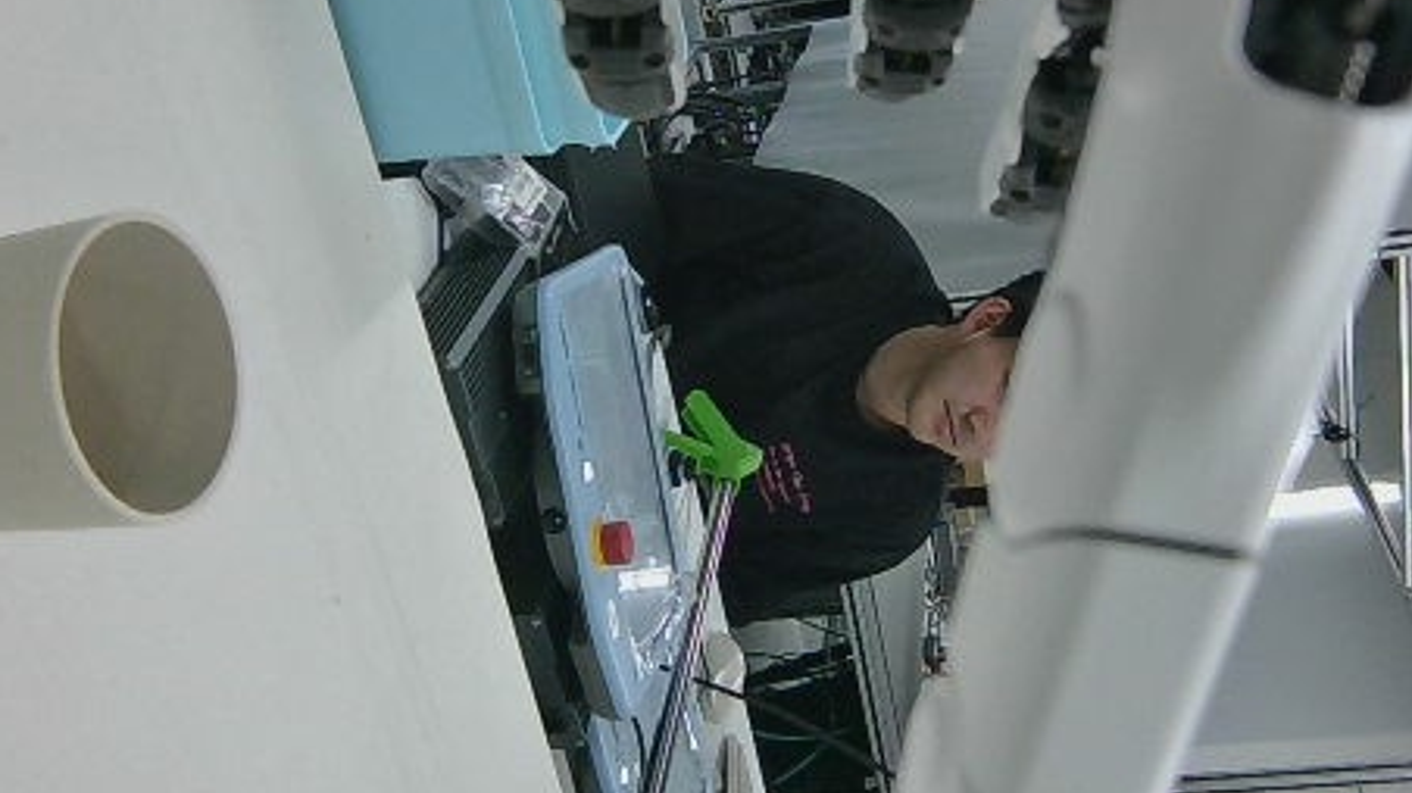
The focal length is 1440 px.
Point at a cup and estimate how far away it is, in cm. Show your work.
Pixel: (32, 379)
Opposite edges: (1, 238), (1, 529)
Apparent size = 529 - 238 = 291 px
Physical size ≈ 7.0 cm
Depth = focal length * physical size / apparent size = 1440 * 7.0 / 291 = 34.6 cm
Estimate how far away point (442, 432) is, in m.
0.77
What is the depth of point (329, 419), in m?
0.65
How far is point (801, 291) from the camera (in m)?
1.69
